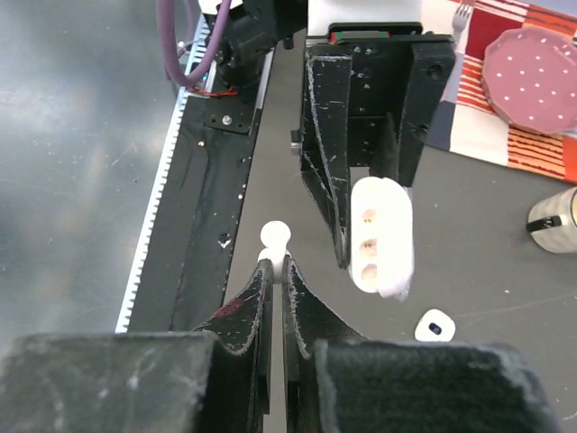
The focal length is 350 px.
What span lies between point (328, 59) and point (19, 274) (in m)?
0.499

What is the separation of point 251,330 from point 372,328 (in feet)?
1.459

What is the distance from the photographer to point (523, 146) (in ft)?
1.842

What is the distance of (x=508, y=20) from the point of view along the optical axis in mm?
613

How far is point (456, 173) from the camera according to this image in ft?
1.801

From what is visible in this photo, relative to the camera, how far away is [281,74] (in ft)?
1.855

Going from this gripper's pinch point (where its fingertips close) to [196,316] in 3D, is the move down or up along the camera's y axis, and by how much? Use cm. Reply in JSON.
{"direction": "down", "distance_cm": 10.9}

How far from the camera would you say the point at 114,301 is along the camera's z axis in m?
0.465

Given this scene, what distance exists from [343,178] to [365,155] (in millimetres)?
57

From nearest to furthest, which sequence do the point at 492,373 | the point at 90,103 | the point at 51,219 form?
the point at 492,373 → the point at 51,219 → the point at 90,103

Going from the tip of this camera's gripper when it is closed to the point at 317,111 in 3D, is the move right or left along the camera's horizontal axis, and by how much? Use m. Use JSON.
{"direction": "right", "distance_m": 0.019}

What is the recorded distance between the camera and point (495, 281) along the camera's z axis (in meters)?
0.514

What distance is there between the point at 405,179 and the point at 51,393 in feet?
0.648

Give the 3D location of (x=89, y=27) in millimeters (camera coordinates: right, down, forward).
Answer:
(-314, -303, 552)

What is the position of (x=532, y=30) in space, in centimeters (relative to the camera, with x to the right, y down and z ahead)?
(41.7, -32.3, 59.7)

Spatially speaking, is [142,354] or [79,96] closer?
[142,354]

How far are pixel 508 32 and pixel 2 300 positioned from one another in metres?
0.866

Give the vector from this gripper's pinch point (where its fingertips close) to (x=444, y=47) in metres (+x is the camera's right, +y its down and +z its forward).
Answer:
(0.081, -0.106, 0.025)

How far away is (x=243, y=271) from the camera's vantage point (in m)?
0.491

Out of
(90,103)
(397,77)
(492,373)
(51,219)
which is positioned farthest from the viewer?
(90,103)

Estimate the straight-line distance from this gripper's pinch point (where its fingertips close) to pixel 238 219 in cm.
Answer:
36.5

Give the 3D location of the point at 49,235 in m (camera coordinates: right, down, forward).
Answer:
(-0.326, 0.022, 0.477)

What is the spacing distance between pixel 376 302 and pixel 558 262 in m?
0.292

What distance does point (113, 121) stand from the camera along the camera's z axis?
1.706 ft

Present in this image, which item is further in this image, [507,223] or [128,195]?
[507,223]

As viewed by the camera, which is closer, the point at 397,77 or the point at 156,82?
the point at 397,77

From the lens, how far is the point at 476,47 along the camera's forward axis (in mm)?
601
